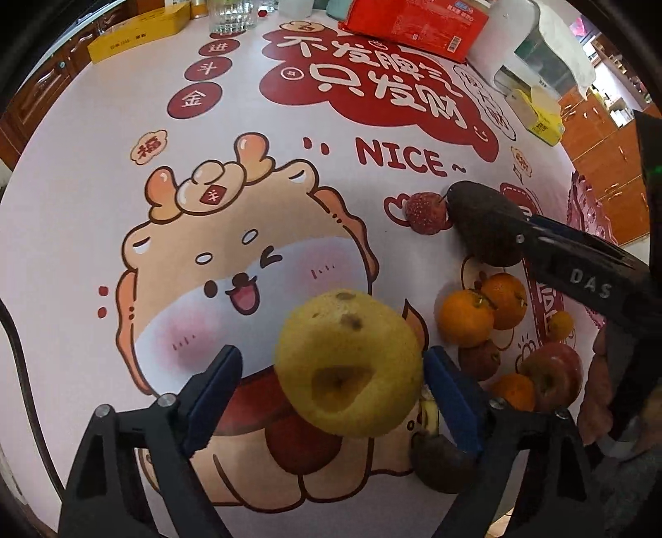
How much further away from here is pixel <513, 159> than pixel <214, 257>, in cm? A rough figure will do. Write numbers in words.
twelve centimetres
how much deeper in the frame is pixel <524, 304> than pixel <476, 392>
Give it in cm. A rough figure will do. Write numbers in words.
eight centimetres
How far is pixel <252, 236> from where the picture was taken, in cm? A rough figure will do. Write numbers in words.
fifteen centimetres
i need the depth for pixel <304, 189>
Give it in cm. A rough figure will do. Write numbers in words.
seventeen centimetres
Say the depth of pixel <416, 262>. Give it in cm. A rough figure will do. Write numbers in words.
eighteen centimetres
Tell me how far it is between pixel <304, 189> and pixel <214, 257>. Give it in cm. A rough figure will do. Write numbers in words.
eight centimetres
